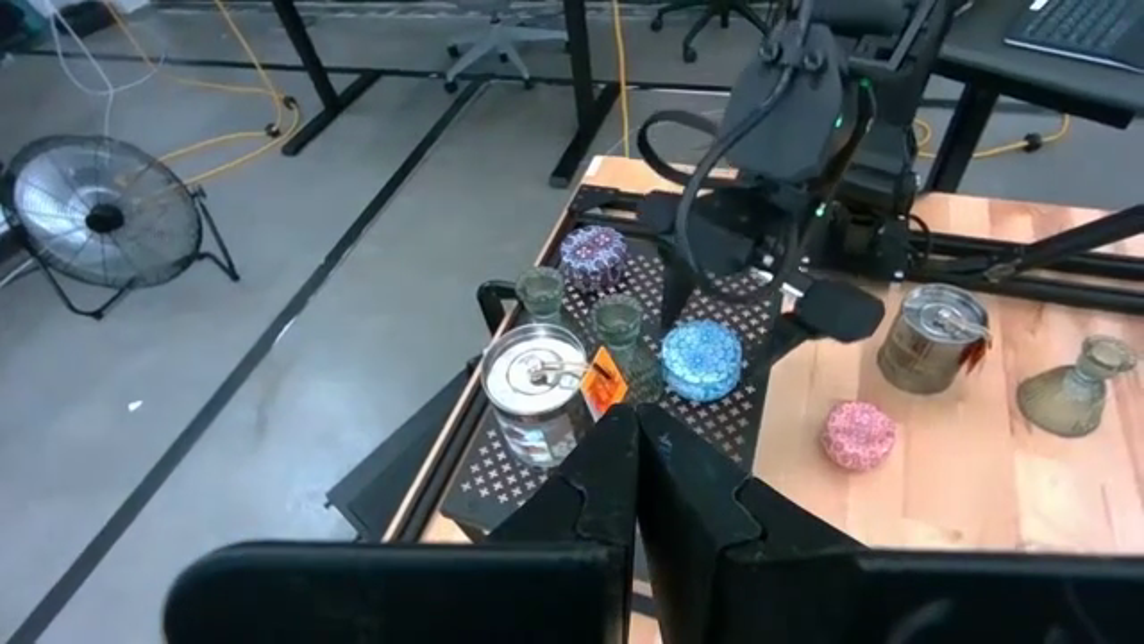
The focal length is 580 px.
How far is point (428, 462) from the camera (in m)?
0.607
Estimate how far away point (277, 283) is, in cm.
209.2
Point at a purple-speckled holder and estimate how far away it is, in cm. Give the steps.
Location: (594, 247)
Opposite edges: (562, 258), (626, 258)
Span in pixels = 626 − 562 = 64 px
Physical span ≈ 6.0 cm
Depth = focal length × physical span ÷ span in pixels = 580 × 6.0 ÷ 64 = 54.4 cm
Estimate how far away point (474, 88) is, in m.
2.877
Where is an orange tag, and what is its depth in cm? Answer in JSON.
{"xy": [601, 387], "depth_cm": 40.9}
